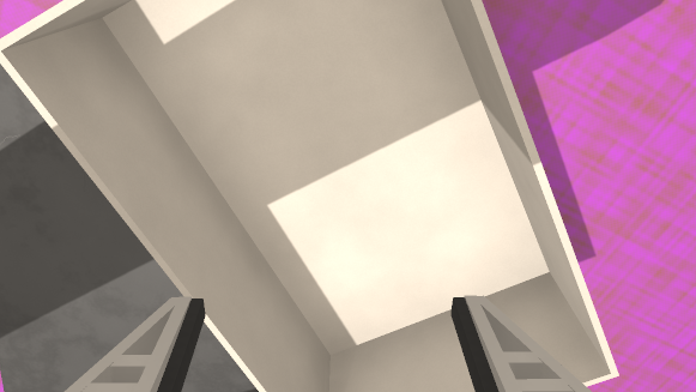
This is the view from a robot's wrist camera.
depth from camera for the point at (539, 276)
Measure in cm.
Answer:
29.0
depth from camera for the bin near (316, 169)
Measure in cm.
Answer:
26.1
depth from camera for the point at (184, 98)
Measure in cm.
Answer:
24.4
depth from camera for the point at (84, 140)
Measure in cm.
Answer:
18.2
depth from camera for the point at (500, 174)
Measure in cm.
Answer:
26.2
